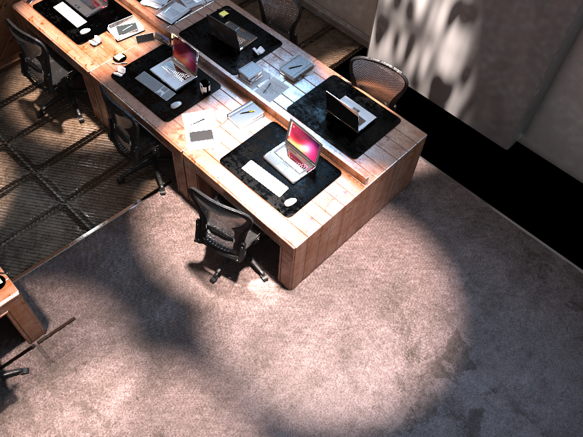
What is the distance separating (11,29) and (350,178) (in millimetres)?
3487

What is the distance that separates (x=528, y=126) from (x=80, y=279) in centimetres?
467

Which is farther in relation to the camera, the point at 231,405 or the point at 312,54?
the point at 312,54

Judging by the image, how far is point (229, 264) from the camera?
5522 millimetres

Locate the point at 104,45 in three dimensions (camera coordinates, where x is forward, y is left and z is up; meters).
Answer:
(5.99, 1.85, 1.72)

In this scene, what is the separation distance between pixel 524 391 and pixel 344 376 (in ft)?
4.80

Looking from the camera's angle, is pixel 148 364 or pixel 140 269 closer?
pixel 148 364

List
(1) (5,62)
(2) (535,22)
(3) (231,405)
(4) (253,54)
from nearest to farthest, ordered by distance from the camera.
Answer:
(3) (231,405)
(2) (535,22)
(4) (253,54)
(1) (5,62)

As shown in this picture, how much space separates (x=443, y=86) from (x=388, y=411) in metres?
3.39

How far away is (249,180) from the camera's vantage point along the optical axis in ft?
16.9

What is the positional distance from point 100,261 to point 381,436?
2838 mm

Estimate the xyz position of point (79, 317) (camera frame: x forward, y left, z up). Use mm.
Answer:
(5165, 1804, -839)

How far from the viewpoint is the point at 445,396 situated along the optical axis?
4.96 meters

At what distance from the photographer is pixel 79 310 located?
17.1 feet

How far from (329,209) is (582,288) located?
97.9 inches

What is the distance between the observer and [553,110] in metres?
6.01

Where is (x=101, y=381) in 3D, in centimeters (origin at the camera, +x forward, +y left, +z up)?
(487, 152, -131)

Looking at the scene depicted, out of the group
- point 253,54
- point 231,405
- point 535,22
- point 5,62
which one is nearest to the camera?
point 231,405

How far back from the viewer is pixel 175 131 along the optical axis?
17.7ft

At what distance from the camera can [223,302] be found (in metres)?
5.31

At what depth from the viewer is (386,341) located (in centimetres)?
518

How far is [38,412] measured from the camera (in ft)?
15.5

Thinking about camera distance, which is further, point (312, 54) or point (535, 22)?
point (312, 54)
